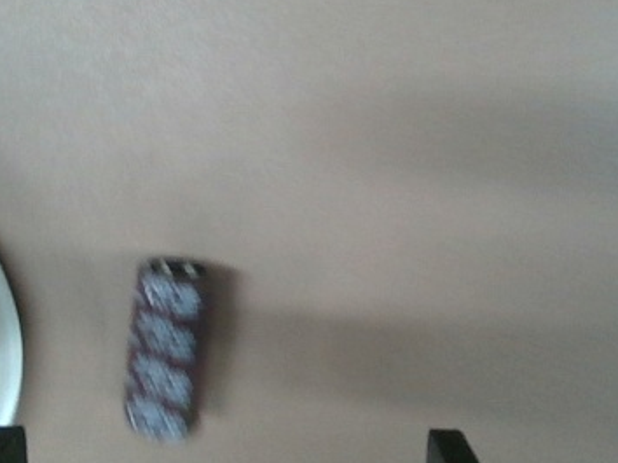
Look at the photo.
The distance separating the surface at (566, 331) and the surface at (95, 353) is roughly 7.1 in.
The distance from the surface at (267, 275) to the surface at (425, 380) is 2.8 in.
The straight-line distance between the surface at (365, 442) and the surface at (409, 320) is 2.1 in.
The depth at the surface at (365, 442) is 10.6 in.
